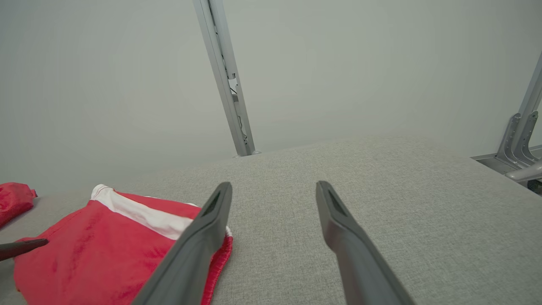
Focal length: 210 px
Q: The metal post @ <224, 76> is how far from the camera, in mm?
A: ~610 mm
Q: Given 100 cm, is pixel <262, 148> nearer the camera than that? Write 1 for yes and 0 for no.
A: 1
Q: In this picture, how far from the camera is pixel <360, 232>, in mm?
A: ~72 mm
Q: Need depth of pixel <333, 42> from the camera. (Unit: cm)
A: ~58.1 cm
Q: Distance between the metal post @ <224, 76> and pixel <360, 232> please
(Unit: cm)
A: ~61.2 cm
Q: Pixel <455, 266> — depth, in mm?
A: ~169 mm
